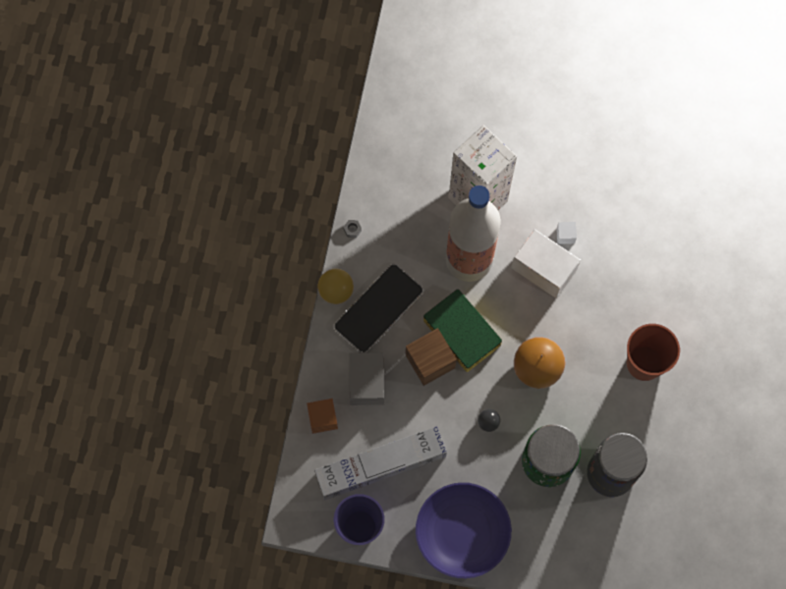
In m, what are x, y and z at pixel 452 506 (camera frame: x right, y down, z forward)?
(0.091, 0.326, 2.516)

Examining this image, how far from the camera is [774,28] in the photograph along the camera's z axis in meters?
2.754

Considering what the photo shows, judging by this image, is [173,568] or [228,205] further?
[228,205]

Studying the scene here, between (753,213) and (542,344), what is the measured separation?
1.420 feet

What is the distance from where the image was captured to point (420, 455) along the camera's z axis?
2506 millimetres

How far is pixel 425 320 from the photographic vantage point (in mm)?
2584

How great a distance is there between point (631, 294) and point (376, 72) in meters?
0.562

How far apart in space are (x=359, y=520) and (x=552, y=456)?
31.5cm

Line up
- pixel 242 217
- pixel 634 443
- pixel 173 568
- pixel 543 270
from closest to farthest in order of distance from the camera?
pixel 634 443 < pixel 543 270 < pixel 173 568 < pixel 242 217

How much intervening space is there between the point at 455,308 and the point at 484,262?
92mm

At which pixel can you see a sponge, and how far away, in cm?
(463, 330), 257.1 cm

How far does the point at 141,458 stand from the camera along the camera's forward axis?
10.439ft

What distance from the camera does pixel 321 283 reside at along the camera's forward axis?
257.4 cm

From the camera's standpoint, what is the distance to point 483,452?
8.352 feet

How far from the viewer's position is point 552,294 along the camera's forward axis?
8.556 feet

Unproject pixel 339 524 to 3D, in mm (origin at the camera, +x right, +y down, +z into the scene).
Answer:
(-81, 347, 2463)

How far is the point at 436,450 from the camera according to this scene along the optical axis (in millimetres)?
2509

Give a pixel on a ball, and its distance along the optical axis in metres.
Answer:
[335, 286], 2.563 metres

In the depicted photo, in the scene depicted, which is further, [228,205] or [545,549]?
[228,205]
